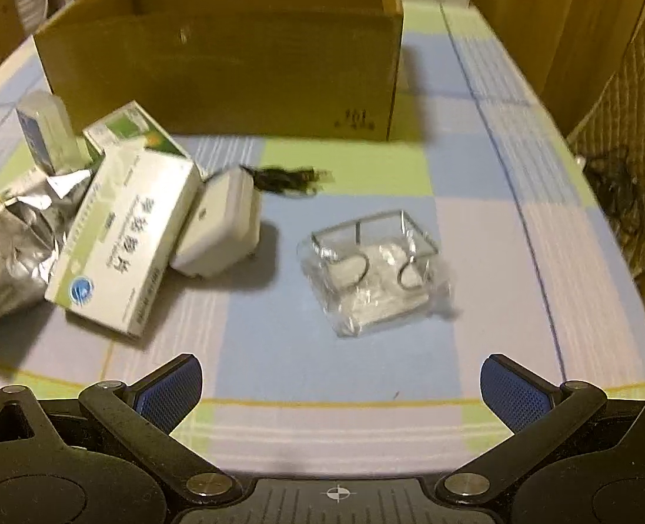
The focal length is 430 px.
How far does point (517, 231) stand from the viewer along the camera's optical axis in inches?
13.17

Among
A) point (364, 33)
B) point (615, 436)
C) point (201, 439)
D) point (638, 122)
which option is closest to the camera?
point (615, 436)

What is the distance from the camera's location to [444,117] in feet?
1.357

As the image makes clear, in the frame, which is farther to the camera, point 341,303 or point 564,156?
point 564,156

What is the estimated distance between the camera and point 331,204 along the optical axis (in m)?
0.337

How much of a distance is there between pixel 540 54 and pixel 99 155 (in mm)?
987

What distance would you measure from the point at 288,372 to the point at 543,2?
3.185 ft

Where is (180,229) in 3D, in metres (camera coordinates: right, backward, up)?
(-0.095, -0.290, 0.022)

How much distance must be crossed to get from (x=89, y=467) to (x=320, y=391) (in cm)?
20.3

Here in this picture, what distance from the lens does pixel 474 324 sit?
0.932 feet

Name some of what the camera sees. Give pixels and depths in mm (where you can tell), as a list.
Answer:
- white charger [220, 222]: 267 mm
- large white medicine box [126, 239]: 269 mm
- clear wrapped wire holder [373, 269]
- small green box [133, 134]: 331 mm
- silver foil pouch [9, 269]: 256 mm
- blue-labelled clear case [44, 134]

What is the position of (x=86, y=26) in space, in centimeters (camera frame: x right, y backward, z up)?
(-19.9, -30.4, 20.0)

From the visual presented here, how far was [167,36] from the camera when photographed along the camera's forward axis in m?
0.304

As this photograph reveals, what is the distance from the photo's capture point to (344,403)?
25.0 cm

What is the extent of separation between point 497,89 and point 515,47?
22.38 inches

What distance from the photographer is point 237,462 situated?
0.742ft

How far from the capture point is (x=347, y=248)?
0.309 m

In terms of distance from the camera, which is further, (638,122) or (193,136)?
(638,122)
